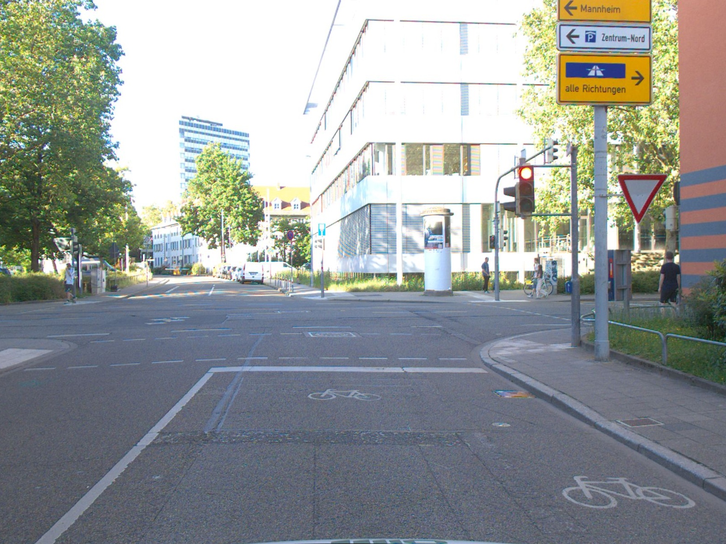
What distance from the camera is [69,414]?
8069mm

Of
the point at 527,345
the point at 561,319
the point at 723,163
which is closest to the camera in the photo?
the point at 527,345

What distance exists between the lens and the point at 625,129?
116ft

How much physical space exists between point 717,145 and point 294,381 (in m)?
11.4

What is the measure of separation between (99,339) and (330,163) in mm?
56262

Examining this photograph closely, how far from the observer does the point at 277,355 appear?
42.3ft

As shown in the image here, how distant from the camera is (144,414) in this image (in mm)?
7957

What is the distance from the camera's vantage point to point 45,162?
124 feet

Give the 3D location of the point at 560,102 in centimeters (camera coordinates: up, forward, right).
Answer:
(239, 1088, 292)

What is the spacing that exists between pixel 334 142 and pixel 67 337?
51.0 metres

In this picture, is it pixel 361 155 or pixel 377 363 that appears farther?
pixel 361 155

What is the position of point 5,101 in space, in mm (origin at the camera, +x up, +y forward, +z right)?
(6647, 29653, -14616)

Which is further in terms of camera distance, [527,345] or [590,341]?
[527,345]

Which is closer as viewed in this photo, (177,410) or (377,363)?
(177,410)

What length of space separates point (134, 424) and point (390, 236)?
4030cm

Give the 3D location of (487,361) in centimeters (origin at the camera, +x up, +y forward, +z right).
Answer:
(-146, 1262, 213)

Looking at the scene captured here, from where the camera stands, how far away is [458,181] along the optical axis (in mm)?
47815

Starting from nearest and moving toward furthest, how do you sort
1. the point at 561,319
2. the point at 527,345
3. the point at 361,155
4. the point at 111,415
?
1. the point at 111,415
2. the point at 527,345
3. the point at 561,319
4. the point at 361,155

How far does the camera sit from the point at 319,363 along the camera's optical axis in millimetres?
11740

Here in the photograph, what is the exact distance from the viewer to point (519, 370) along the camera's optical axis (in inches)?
435

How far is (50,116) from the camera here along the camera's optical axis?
32.9 metres

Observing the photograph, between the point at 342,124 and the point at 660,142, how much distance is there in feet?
111

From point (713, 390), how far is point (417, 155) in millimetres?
44706
